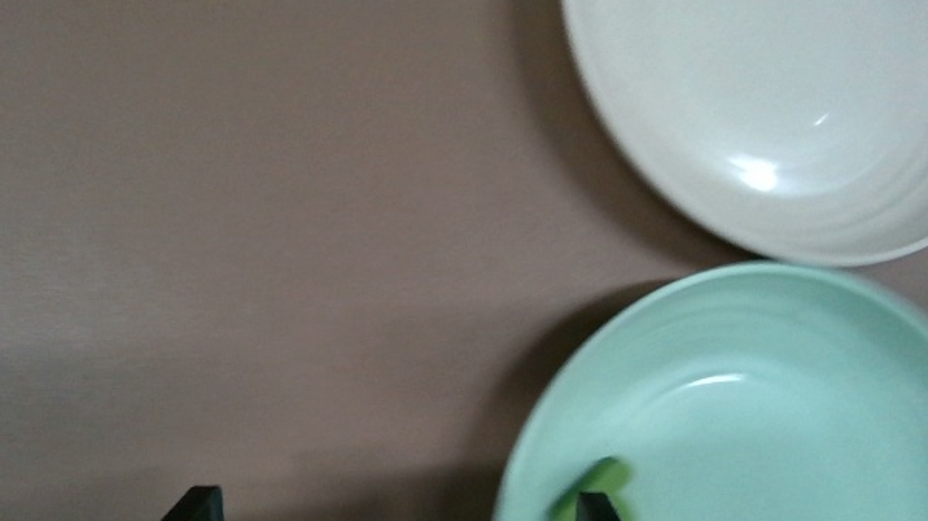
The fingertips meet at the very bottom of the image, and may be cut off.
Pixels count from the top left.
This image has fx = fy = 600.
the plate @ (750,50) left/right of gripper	Right.
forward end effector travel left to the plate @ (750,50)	4 in.
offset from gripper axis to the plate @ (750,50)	Right: 5 in and up: 6 in.
